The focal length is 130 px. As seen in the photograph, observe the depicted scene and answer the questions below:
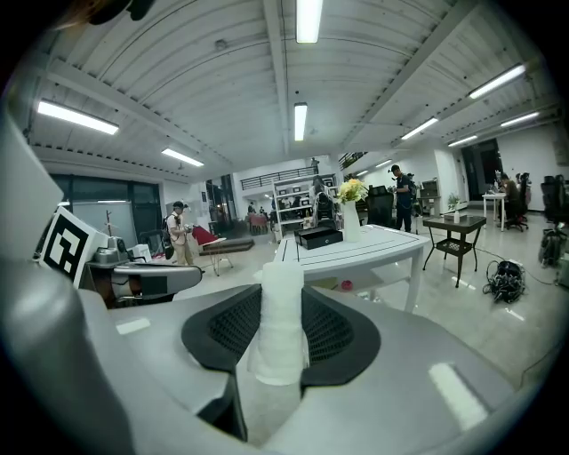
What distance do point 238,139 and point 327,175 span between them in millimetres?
2685

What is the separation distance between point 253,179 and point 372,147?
4.409m

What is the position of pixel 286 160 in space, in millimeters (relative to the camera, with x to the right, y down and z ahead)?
(102, -2113, 4263)

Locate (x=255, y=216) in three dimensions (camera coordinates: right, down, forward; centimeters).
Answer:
(-106.3, -25.5, 499.3)

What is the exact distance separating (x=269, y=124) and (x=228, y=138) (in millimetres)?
1002

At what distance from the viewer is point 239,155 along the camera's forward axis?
3.710 meters

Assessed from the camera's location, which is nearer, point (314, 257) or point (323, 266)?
point (323, 266)

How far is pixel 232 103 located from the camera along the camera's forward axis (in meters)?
1.676

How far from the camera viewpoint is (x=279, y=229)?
3.952m

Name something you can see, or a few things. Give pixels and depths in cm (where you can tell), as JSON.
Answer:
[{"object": "small white wrapped roll", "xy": [281, 329]}, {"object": "white vase", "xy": [351, 222], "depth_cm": 69.8}, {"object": "black box", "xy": [321, 235]}]

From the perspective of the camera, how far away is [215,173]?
439.4 centimetres

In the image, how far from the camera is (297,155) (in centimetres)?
420.7

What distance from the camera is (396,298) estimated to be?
40.74 inches

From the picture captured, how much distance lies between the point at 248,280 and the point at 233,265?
3.170ft

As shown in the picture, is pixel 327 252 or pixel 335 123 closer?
pixel 327 252

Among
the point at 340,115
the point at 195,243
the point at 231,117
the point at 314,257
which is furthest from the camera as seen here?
the point at 195,243

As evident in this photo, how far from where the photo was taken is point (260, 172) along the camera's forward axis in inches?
183.11

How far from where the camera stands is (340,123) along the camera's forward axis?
264.0cm
